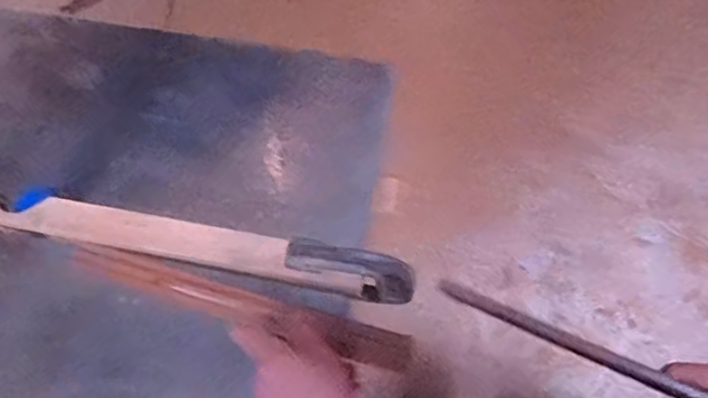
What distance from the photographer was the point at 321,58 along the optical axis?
64.5 cm

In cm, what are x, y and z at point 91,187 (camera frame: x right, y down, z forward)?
(-27.0, -1.2, 59.1)

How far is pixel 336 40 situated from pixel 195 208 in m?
1.346

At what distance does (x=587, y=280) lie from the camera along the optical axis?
51.70 inches

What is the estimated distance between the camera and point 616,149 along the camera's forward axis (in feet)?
4.640

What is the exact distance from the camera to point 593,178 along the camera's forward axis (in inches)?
54.93

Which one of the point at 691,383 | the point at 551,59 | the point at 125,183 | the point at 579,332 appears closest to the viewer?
the point at 691,383

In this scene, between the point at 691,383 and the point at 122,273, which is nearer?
the point at 691,383

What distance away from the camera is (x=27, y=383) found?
53.8cm

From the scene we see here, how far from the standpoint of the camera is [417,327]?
1295 millimetres

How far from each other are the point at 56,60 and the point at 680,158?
52.98 inches

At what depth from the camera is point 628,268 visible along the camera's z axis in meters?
1.320

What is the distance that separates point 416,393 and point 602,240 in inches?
22.10

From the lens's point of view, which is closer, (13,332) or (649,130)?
(13,332)

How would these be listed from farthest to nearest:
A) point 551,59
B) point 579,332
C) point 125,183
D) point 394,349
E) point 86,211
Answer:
point 551,59 > point 579,332 > point 125,183 > point 86,211 > point 394,349

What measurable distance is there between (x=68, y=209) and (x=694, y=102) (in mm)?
1426

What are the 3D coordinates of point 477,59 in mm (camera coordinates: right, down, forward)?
(335, -377, 1553)

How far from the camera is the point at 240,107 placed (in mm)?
616

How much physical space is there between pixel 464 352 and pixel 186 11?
1.297 meters

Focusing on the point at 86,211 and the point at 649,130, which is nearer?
the point at 86,211

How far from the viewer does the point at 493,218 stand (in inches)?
53.22

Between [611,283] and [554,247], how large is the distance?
0.147 metres

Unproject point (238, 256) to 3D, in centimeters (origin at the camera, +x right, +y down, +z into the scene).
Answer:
(-10.3, 5.1, 51.1)
